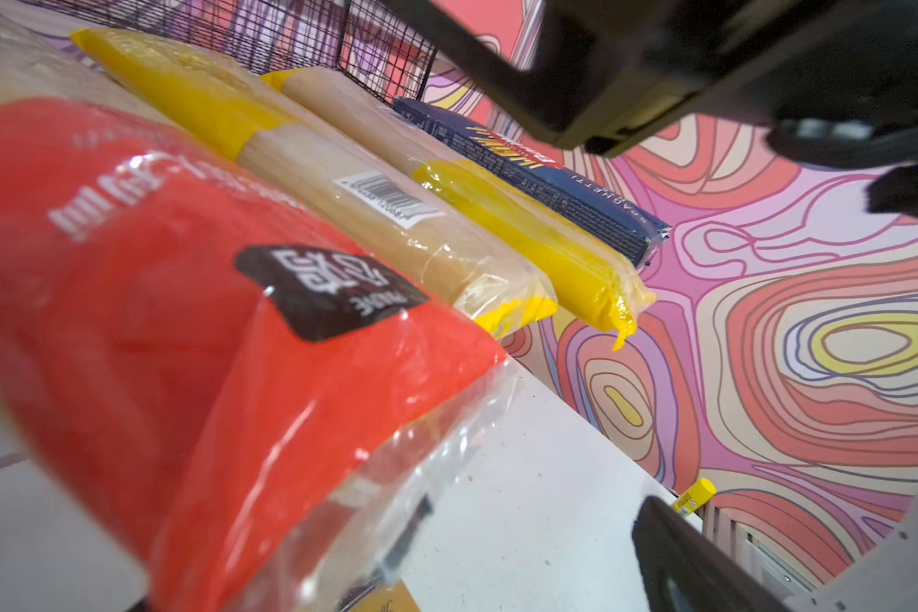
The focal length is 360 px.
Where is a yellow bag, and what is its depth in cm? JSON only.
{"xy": [200, 88], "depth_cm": 16.9}
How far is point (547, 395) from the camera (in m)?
0.740
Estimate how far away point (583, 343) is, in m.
0.758
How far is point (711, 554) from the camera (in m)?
0.072
